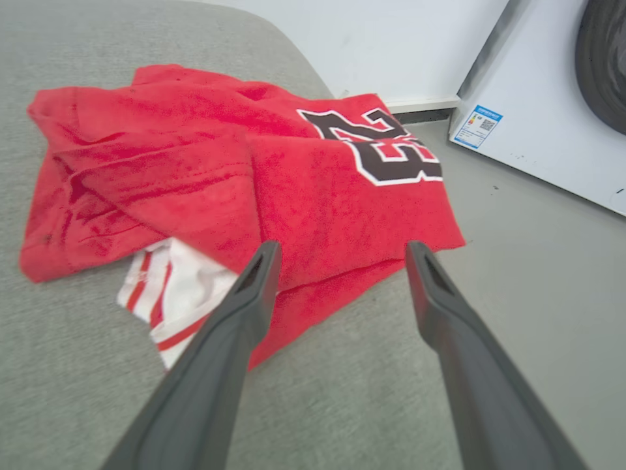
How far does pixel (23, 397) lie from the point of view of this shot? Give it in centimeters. Maybe 11.8 cm.
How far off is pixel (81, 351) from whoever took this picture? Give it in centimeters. Its depth is about 12.9 cm.
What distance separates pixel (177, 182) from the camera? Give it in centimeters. About 13.7 cm from the camera.
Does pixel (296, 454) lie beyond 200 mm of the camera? No
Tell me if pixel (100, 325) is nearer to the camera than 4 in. No
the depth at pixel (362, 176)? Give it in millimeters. Estimated at 169 mm.
